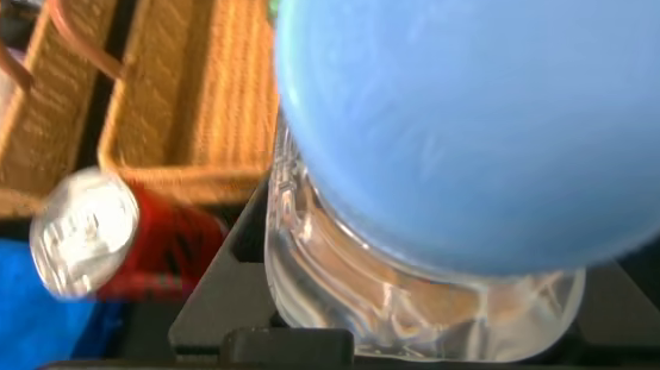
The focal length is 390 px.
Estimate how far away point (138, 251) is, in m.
0.187
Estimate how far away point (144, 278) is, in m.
0.202
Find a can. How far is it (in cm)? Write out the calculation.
Pixel: (125, 245)
Opposite edges: (99, 297), (145, 189)
Span in the image = √((145 - 99)² + (297 - 189)²) = 117 px
Real span ≈ 5.5 cm
Depth = focal length × real span / span in the image = 390 × 5.5 / 117 = 18.3 cm
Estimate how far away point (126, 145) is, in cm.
31.0
